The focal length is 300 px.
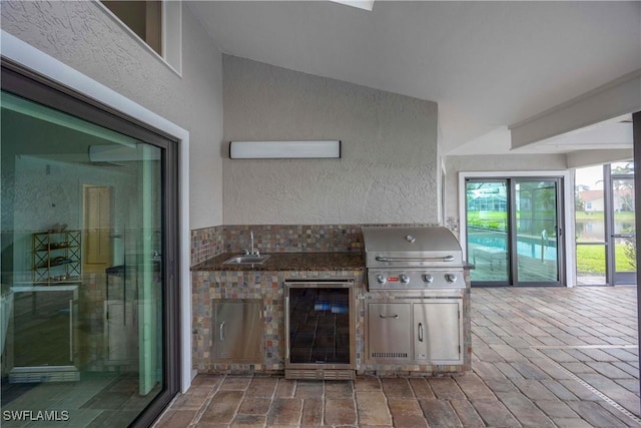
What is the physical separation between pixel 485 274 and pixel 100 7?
637 cm

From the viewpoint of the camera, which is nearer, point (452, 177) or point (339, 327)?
point (339, 327)

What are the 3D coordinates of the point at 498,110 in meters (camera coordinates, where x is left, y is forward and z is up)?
(-1.96, 3.36, 1.14)

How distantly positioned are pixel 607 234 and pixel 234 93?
6810 millimetres

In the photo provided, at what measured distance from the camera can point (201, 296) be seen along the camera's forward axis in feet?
8.43

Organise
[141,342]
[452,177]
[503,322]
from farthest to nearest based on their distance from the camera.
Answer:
[452,177] > [503,322] > [141,342]

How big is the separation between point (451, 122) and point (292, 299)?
9.63 ft

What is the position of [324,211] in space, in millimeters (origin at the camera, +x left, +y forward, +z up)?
(-38, 3277, 22)

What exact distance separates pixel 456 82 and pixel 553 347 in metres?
2.82

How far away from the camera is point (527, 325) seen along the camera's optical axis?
147 inches

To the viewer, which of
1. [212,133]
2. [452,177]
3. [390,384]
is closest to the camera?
[390,384]

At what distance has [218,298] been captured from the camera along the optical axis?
257 centimetres

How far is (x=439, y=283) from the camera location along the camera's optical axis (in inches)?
99.0

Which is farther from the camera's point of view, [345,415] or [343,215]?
[343,215]

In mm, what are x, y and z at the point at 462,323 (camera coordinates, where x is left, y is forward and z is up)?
(-1167, 2508, -899)

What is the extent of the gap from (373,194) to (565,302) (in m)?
3.85

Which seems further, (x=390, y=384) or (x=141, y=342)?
(x=390, y=384)

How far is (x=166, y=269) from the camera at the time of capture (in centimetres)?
231

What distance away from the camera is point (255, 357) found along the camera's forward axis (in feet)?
8.36

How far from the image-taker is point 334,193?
327cm

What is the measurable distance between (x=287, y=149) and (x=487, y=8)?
2008 mm

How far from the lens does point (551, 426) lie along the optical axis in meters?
1.96

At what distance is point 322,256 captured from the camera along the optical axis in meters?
3.05
